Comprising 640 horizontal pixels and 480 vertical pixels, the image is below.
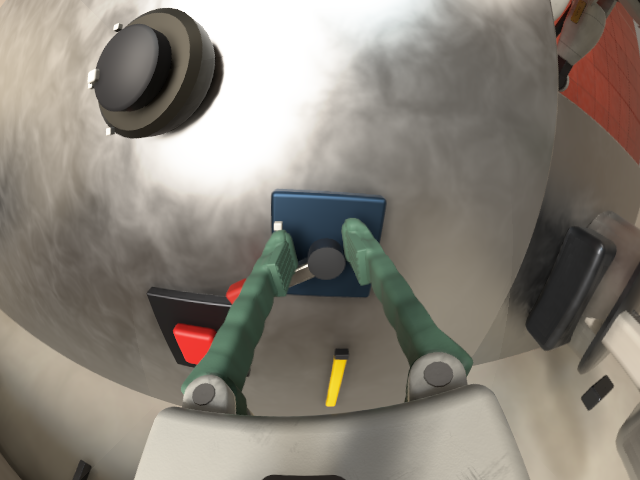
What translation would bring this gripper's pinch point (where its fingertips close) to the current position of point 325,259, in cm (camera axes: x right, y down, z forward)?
(0.5, 1.1, 0.4)

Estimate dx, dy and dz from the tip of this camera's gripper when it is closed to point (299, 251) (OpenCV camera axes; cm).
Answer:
(-1.6, 0.5, 2.2)

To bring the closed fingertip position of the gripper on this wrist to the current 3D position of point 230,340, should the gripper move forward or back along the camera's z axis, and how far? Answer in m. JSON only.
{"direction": "back", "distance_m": 0.085}

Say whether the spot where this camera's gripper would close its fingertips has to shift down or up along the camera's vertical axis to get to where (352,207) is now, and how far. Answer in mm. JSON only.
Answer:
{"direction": "up", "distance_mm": 28}

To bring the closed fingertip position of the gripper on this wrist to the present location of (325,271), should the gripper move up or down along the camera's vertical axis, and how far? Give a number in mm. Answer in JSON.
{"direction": "down", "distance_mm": 20}

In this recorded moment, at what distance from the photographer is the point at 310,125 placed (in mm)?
171

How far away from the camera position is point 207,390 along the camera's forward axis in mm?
66

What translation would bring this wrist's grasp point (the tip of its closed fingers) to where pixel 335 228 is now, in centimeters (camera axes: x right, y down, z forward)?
(1.3, -1.3, 1.4)

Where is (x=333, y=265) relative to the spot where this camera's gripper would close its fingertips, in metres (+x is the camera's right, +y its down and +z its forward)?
(0.011, 0.015, 0.006)

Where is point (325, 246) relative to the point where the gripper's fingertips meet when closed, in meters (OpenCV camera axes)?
(0.005, 0.001, 0.001)

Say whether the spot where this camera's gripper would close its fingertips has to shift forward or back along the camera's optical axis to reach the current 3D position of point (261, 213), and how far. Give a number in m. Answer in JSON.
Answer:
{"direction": "forward", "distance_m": 0.024}

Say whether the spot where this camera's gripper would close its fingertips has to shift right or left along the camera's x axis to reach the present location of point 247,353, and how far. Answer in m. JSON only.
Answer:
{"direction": "left", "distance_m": 0.032}

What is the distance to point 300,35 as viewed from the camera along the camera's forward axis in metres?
0.139

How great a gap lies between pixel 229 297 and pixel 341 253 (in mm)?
99

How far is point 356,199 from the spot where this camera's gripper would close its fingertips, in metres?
0.045

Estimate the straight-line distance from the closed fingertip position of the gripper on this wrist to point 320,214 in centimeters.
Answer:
2.5

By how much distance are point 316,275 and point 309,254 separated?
17mm

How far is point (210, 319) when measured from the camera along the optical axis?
9.16 inches

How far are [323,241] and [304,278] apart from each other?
0.032 metres

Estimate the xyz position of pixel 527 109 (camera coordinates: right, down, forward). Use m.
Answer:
(0.203, -0.128, 0.154)
